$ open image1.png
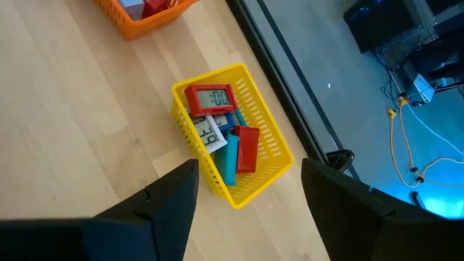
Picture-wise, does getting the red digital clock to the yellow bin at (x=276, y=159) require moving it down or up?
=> down
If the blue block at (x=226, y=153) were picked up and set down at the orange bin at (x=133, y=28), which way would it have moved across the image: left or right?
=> left
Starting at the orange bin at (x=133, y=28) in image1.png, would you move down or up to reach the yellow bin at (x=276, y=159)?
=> down
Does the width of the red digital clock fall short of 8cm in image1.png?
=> yes
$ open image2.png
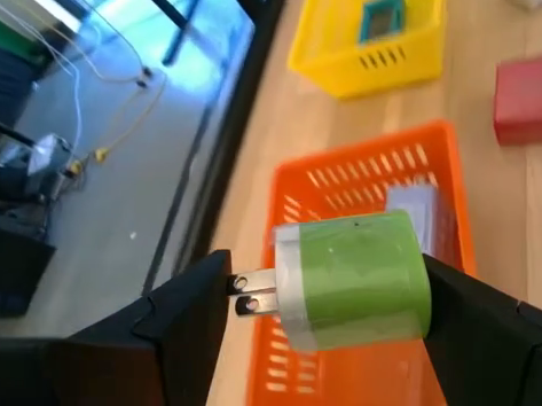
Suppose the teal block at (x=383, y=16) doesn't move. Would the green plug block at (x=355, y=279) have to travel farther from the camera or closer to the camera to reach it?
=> farther
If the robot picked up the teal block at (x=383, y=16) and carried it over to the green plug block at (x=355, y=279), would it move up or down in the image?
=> down
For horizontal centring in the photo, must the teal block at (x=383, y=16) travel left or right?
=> left
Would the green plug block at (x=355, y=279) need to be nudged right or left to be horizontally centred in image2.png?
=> left
